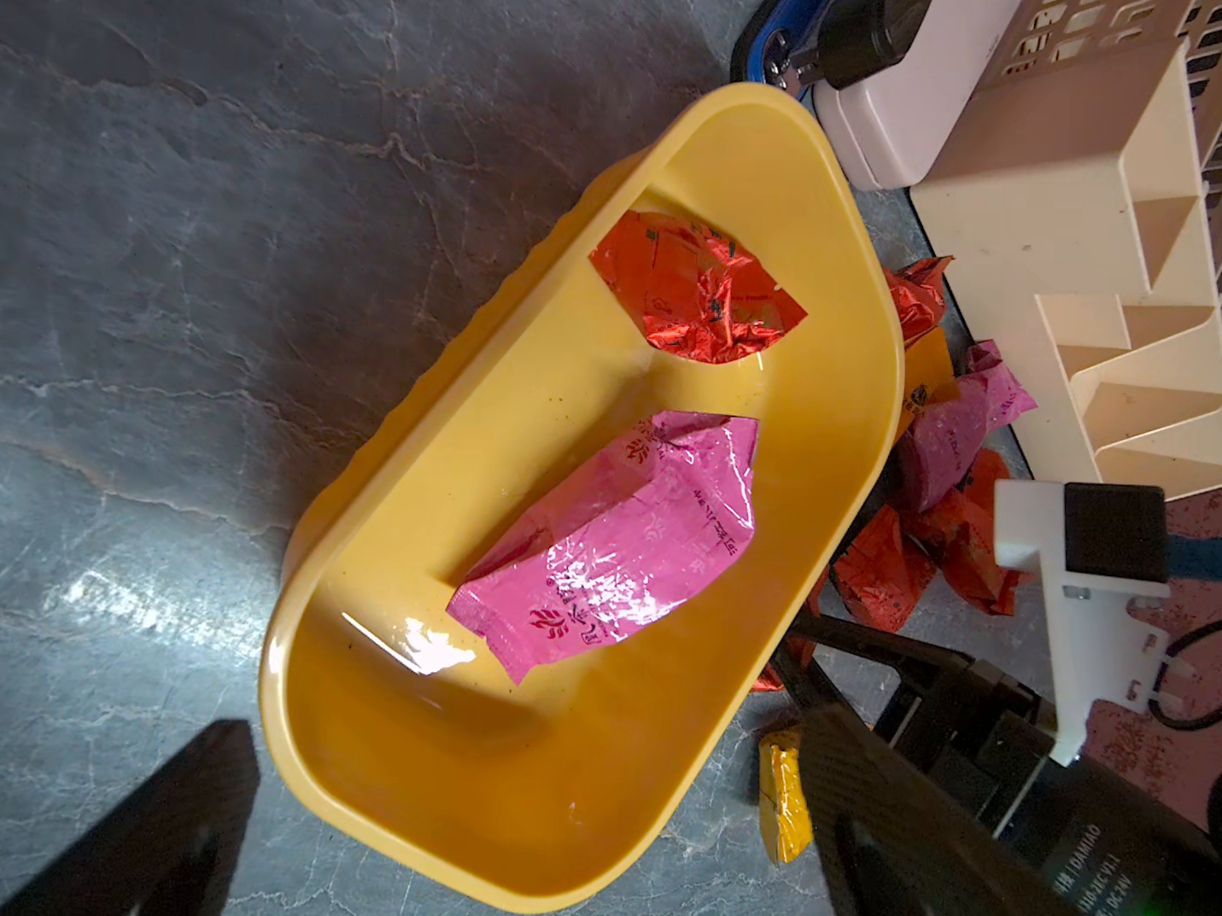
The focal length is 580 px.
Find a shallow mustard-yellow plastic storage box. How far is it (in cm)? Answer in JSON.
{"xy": [521, 789], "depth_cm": 21.8}
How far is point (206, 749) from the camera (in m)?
0.085
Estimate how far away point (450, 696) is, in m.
0.227
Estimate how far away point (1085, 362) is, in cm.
35.9
